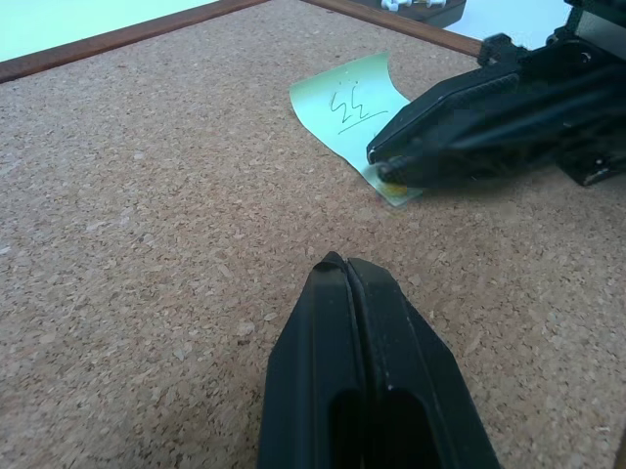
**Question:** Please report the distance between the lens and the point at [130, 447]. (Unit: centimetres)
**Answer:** 7.7

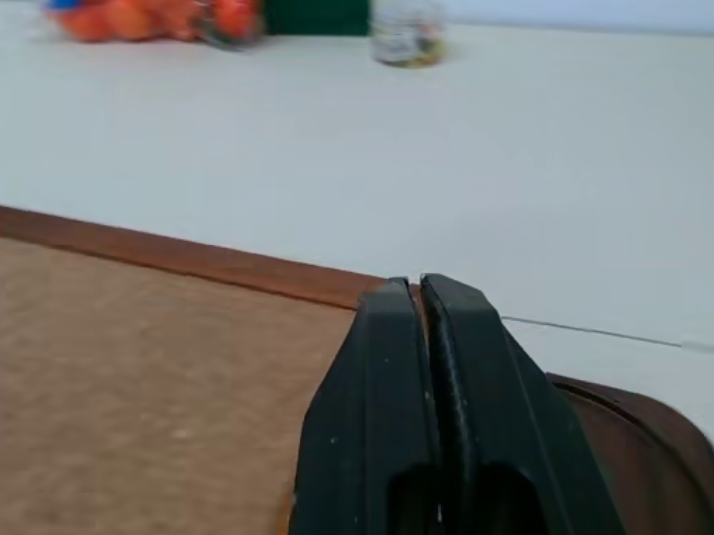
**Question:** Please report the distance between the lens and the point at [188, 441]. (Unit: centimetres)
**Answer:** 15.7

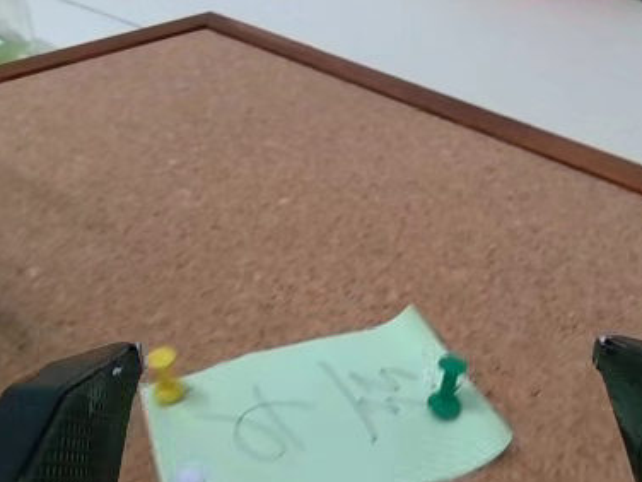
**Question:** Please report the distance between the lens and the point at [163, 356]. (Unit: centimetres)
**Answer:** 15.1

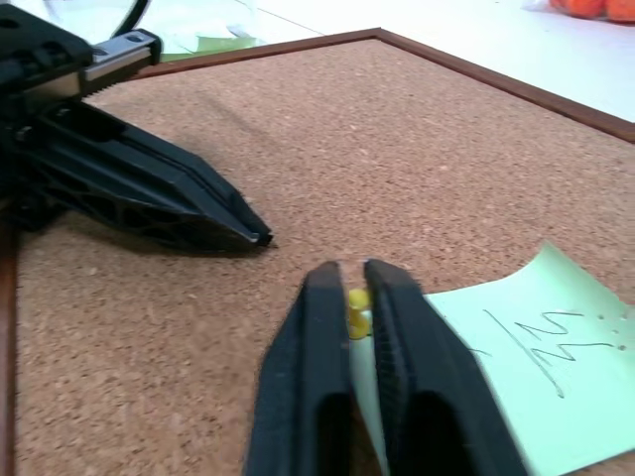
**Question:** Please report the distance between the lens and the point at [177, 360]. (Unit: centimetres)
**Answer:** 9.8

